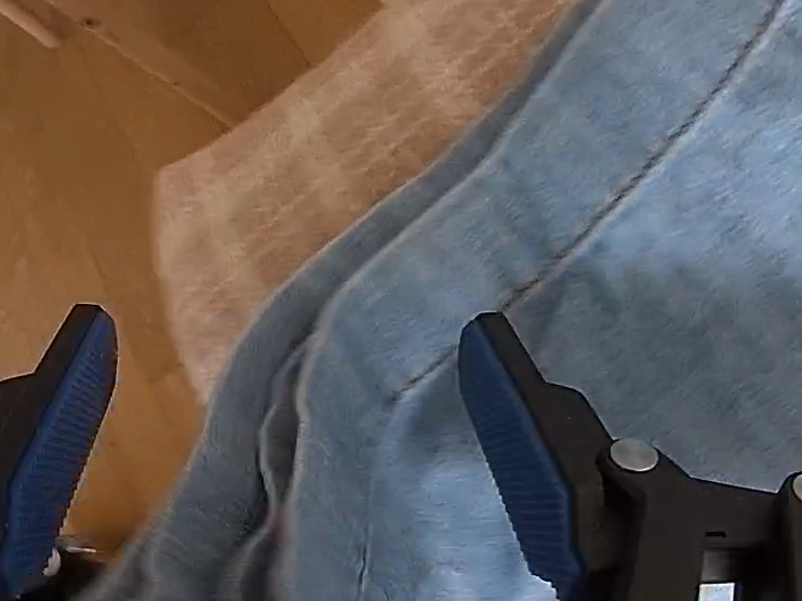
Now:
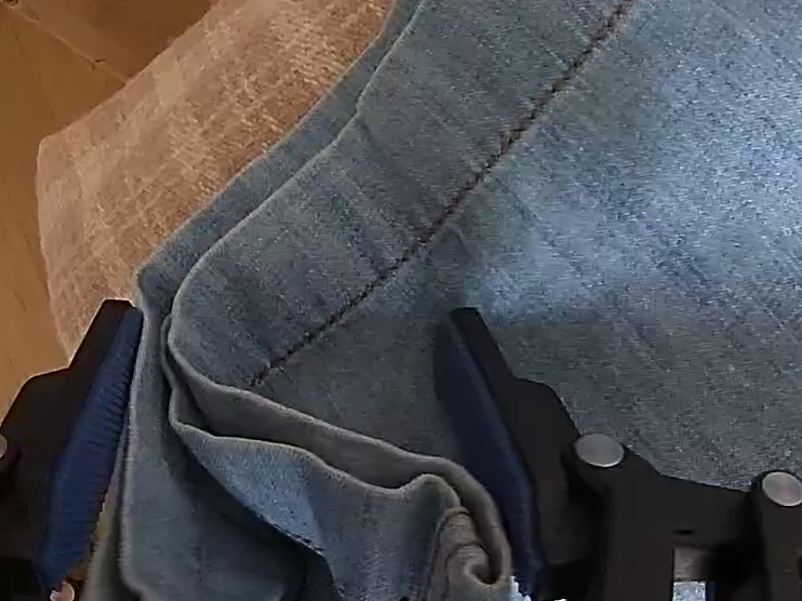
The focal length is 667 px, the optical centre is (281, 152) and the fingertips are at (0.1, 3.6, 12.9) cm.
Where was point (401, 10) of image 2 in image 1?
[541, 59]
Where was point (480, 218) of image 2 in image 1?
[610, 242]
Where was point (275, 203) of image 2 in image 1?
[417, 229]
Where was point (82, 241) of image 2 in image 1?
[214, 266]
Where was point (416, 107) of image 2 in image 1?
[557, 145]
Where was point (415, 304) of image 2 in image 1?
[546, 319]
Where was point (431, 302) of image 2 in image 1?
[561, 316]
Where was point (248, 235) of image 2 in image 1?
[393, 257]
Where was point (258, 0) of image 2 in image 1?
[391, 42]
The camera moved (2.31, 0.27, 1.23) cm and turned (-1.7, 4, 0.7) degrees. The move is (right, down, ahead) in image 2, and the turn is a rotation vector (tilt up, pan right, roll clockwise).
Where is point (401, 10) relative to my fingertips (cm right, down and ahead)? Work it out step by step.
Match in image 1: (541, 59)
Lens distortion: too large to triangulate
Estimated depth ≈ 12.3 cm
Right of the camera = (x − centre x) × depth / focal length = (401 − 281) × 12.3 / 667 = 2.2 cm
Down from the camera = (y − centre y) × depth / focal length = (10 − 152) × 12.3 / 667 = -2.6 cm
From the fingertips = (right, down, depth) − fingertips = (2.2, -2.6, 12.3) − (0.1, 3.6, 12.9) = (2.1, -6.2, -0.6) cm
If I closed now, would that point be between the fingertips? no
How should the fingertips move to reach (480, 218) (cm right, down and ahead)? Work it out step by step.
Match in image 1: (610, 242)
Lens distortion: too large to triangulate
Estimated depth ≈ 11.1 cm
Right of the camera = (x − centre x) × depth / focal length = (480 − 281) × 11.1 / 667 = 3.3 cm
Down from the camera = (y − centre y) × depth / focal length = (218 − 152) × 11.1 / 667 = 1.1 cm
From the fingertips = (right, down, depth) − fingertips = (3.3, 1.1, 11.1) − (0.1, 3.6, 12.9) = (3.2, -2.5, -1.8) cm
If I closed now, would that point be between the fingertips? no
